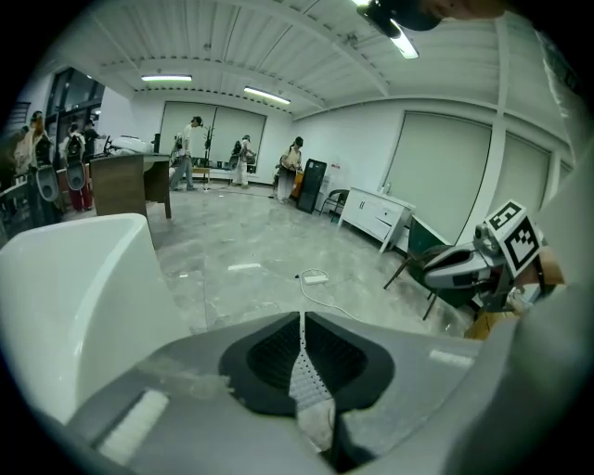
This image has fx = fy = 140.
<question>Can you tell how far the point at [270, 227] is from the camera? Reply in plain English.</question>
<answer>In this image, the depth of the point at [270, 227] is roughly 5.7 feet.</answer>
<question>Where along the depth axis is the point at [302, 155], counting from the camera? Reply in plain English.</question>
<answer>The point at [302, 155] appears at a camera distance of 13.0 feet.</answer>
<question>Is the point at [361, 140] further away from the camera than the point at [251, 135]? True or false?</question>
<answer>false</answer>
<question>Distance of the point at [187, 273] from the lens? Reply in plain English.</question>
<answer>From the look of it, the point at [187, 273] is 2.6 feet from the camera.</answer>
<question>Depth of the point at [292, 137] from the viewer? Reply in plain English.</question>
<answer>The camera depth at the point at [292, 137] is 14.2 feet.</answer>
